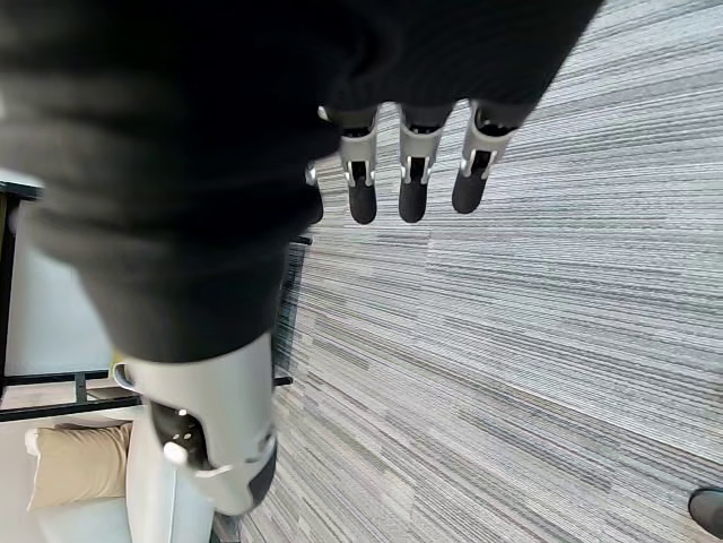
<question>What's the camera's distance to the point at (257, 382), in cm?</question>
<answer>Roughly 6.8 cm.</answer>
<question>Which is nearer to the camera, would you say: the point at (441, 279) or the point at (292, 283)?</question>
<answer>The point at (441, 279).</answer>
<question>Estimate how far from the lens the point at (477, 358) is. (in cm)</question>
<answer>Roughly 73.7 cm.</answer>
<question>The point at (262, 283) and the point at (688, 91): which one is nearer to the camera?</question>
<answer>The point at (262, 283).</answer>
